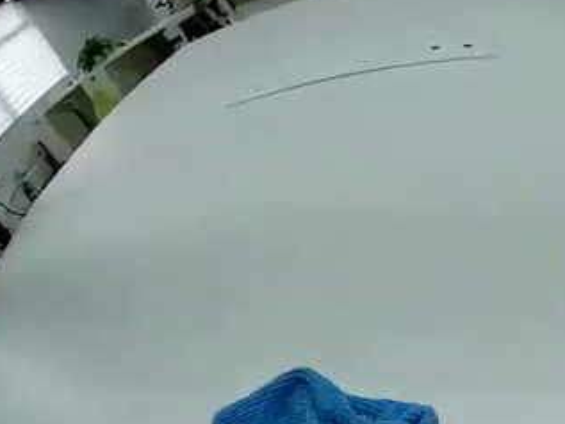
1. I want to know how far the point at (191,259) is from the camera.
1) 127 millimetres
2) 511 millimetres
3) 63 millimetres
4) 255 millimetres
4) 255 millimetres
2. How far from the camera would you say the point at (104,223) is?
1) 151 millimetres
2) 237 millimetres
3) 372 millimetres
4) 583 millimetres
3) 372 millimetres
3. Quick one: the point at (22,130) or the point at (473,164), which is farther out from the camera?
1) the point at (473,164)
2) the point at (22,130)
2) the point at (22,130)
